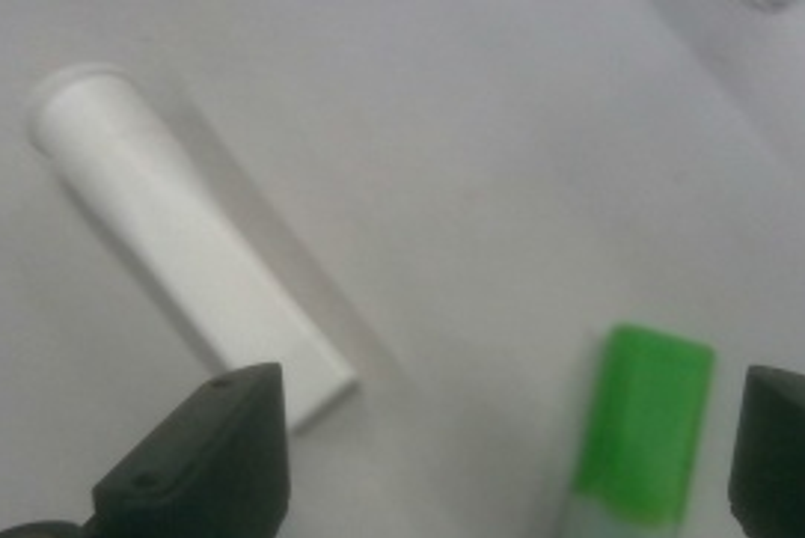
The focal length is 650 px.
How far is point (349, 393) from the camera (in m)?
0.15
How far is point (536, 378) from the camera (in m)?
0.15
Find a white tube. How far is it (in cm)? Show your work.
Position in the image: (179, 242)
Edges: (52, 81), (322, 405)
Size in the image = sqrt((322 - 52)^2 + (405 - 81)^2) = 422 px
Actual size ≈ 8.7 cm
Depth = focal length * actual size / size in the image = 650 * 8.7 / 422 = 13.4 cm
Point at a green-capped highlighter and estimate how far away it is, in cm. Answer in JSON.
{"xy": [631, 447], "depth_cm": 13.3}
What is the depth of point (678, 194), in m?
0.16
